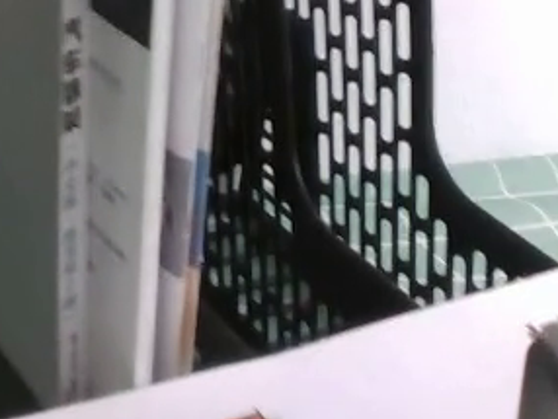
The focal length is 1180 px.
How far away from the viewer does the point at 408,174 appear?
0.599m

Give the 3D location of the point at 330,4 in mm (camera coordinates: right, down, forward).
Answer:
(27, -106, 612)

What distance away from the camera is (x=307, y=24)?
2.055 feet

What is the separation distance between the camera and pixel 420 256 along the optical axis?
60.6 cm

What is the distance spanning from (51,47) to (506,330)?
20.8 centimetres

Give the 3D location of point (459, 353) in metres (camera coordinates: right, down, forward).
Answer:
(0.061, 0.049, 0.421)

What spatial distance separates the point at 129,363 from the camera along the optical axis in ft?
1.172

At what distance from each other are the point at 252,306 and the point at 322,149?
4.18 inches

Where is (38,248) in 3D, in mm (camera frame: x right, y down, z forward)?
(-73, 12, 355)

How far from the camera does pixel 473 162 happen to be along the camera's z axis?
848 millimetres

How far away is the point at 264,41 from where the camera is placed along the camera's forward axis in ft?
1.816

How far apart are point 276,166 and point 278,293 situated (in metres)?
0.061

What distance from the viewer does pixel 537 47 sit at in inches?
32.12

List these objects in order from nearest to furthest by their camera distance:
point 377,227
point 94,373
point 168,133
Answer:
point 168,133 → point 94,373 → point 377,227

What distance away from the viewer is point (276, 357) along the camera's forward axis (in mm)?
393

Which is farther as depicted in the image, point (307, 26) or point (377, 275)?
point (307, 26)

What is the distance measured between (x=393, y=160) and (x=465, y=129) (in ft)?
0.769

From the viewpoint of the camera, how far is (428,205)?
1.947 feet

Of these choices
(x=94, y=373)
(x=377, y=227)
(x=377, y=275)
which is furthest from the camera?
(x=377, y=227)

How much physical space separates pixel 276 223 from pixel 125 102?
9.97 inches

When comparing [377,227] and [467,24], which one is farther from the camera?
[467,24]

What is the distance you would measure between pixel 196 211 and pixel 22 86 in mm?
65

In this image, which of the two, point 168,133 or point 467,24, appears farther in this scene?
point 467,24
